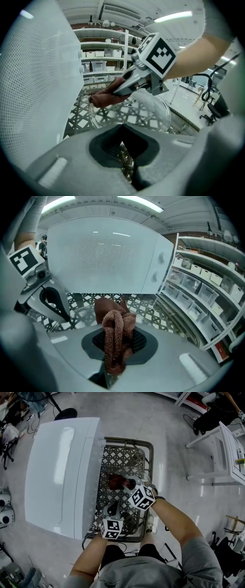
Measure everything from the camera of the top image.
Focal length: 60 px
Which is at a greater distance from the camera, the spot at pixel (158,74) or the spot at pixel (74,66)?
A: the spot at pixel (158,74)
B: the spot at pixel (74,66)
B
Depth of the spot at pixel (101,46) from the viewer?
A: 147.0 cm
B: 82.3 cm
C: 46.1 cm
A
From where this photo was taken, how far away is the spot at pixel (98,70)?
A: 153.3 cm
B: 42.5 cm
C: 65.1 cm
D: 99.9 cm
A
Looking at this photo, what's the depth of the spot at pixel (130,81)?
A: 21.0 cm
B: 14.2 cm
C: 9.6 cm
B
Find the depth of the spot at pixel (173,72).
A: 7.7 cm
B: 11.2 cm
B
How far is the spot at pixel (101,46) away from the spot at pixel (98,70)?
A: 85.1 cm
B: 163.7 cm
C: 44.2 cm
A
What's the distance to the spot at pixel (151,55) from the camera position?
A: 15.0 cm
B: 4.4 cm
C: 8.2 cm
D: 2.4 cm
C
